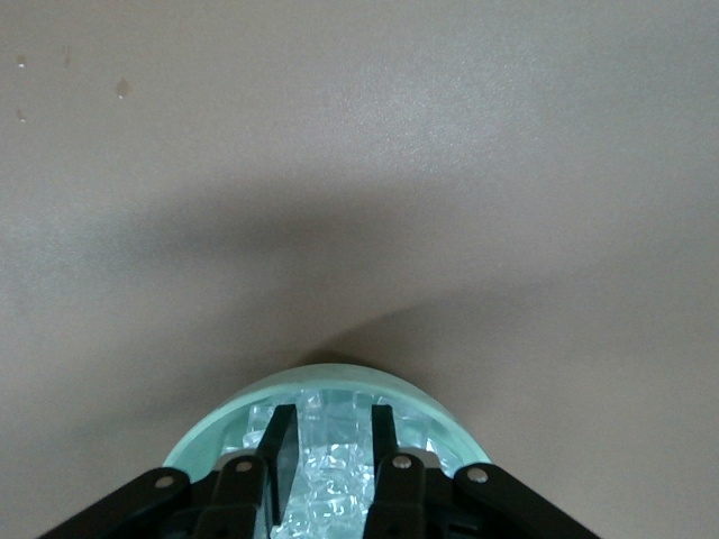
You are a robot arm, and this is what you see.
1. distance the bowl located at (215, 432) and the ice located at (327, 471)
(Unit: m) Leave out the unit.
0.051
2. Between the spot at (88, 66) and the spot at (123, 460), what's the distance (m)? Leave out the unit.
0.183
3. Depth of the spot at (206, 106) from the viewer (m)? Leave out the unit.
0.179
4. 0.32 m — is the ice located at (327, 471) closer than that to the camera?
Yes
